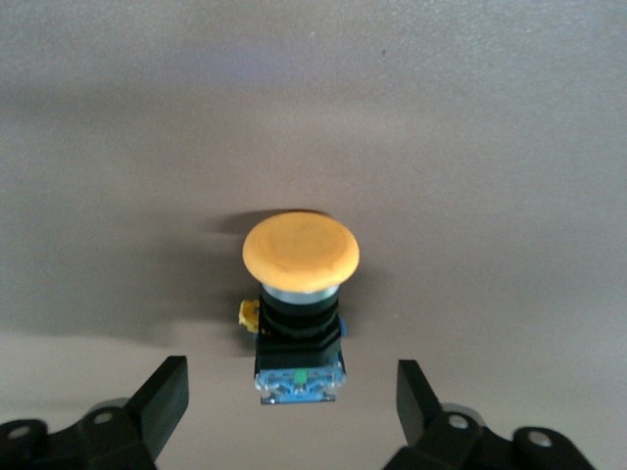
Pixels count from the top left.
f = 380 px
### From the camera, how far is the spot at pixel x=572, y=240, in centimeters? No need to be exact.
16 centimeters.

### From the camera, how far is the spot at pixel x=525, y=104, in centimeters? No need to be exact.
13 centimeters.

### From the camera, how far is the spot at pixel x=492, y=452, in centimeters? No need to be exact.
10 centimeters.

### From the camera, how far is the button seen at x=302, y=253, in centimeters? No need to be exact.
12 centimeters.

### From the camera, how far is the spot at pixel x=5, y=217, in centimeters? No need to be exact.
13 centimeters.

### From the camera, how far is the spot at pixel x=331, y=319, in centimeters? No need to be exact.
14 centimeters.

